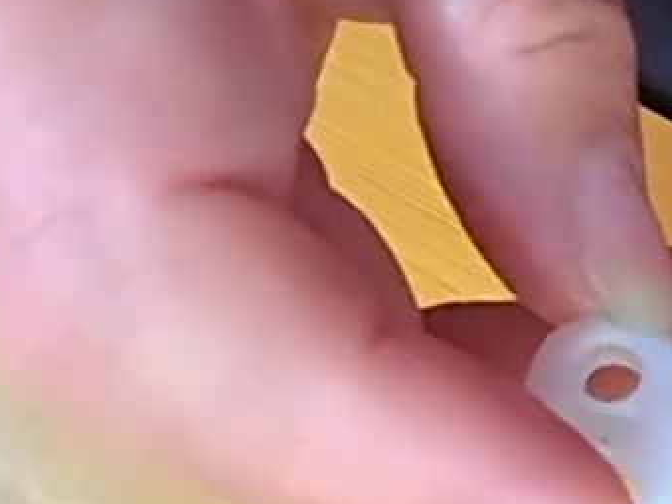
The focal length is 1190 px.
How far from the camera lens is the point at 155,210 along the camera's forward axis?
7.6cm

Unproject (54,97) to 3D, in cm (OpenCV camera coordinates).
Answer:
(-1.8, -1.0, 7.9)

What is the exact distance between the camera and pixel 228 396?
0.076 metres

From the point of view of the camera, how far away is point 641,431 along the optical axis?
3.72 inches

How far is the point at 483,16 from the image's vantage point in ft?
0.332

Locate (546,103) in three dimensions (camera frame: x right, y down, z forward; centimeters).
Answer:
(1.8, -1.3, 10.1)

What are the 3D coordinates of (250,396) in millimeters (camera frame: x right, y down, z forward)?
(-5, 9, 75)

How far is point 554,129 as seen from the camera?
10.1cm

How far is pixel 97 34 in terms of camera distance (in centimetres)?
8.0

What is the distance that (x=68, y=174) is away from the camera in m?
0.077

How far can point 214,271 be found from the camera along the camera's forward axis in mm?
75

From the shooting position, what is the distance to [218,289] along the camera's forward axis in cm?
7.5
